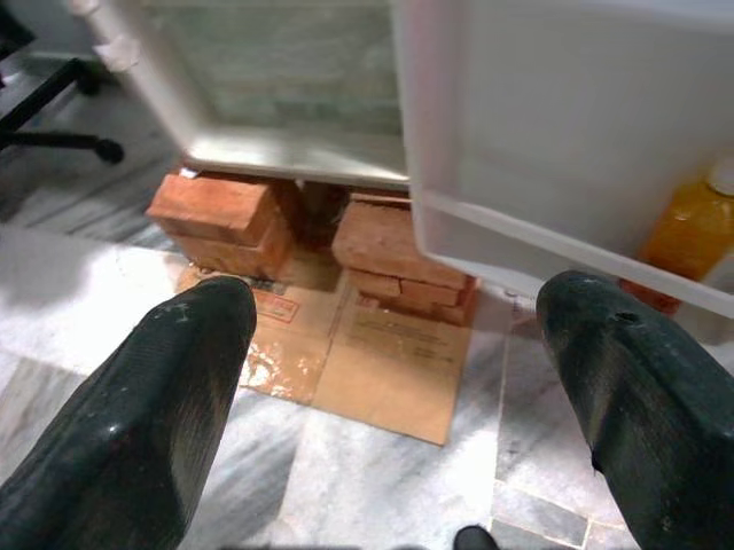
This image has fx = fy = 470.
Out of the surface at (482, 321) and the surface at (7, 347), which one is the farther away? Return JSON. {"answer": "surface at (7, 347)"}
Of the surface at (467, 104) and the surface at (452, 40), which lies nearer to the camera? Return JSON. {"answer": "surface at (452, 40)"}
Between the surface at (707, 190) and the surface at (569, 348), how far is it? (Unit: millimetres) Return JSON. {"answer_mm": 379}
